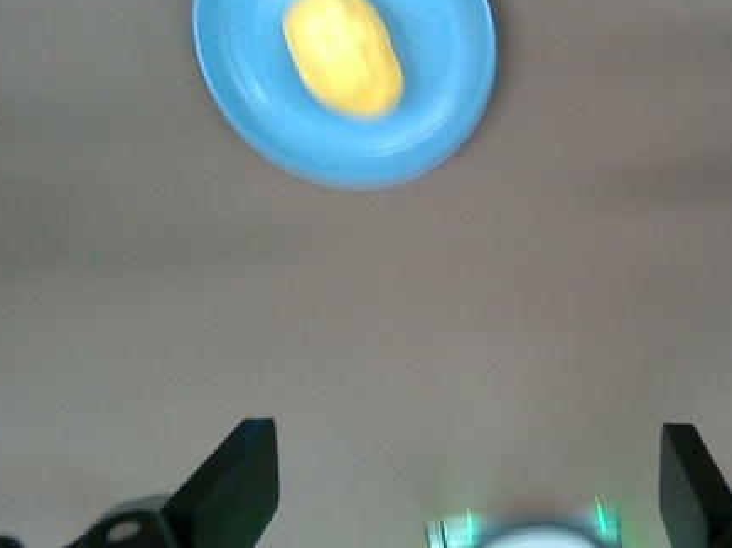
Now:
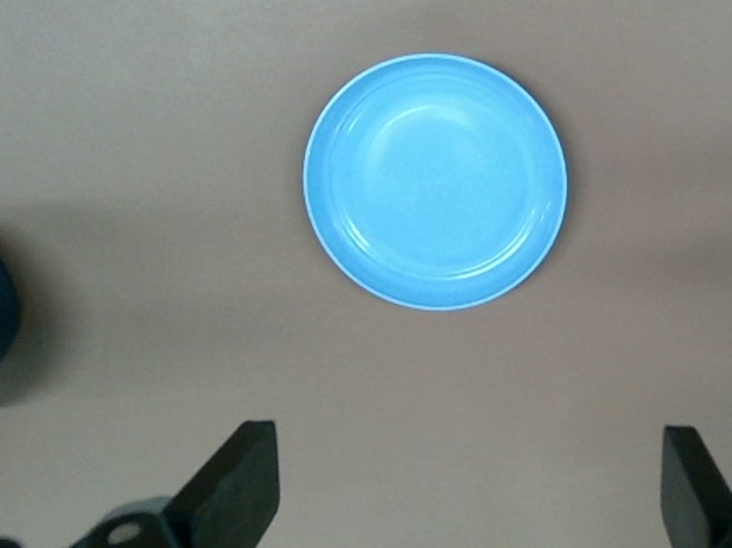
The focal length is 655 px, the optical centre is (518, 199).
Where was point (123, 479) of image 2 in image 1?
[33, 362]
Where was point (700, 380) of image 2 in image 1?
[641, 263]
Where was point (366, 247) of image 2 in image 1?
[272, 114]
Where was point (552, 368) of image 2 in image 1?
[483, 249]
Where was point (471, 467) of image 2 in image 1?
[400, 350]
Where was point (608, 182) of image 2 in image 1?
[543, 45]
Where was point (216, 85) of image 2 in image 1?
out of view
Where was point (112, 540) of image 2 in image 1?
on the gripper
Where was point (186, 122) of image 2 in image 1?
out of view
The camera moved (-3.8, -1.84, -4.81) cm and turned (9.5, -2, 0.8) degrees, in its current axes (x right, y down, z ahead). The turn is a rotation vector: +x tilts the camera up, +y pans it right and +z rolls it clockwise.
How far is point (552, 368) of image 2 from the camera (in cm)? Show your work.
In image 1: (483, 249)
Lens distortion: small
Without the rotation = (483, 249) rotated by (-9.5, 2, -0.8) degrees = (507, 361)
Parallax in x = 507 - 552 = -45 px
Pixels from centre = 507 - 518 = -11 px
Depth = (focal length × move right - pixels from centre × move ahead) / parallax = (655 × (-3.8) - (-11) × (-4.81)) / (-45) = (-2489 - 52.91) / (-45) = -2541.91 / (-45) = 56.5 cm
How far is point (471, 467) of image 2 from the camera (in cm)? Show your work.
In image 1: (400, 350)
Lens distortion: small
Without the rotation = (400, 350) rotated by (-9.5, 2, -0.8) degrees = (421, 470)
Parallax in x = 421 - 471 = -50 px
Pixels from centre = 421 - 518 = -97 px
Depth = (focal length × move right - pixels from centre × move ahead) / parallax = (655 × (-3.8) - (-97) × (-4.81)) / (-50) = (-2489 - 466.57) / (-50) = -2955.57 / (-50) = 59.1 cm
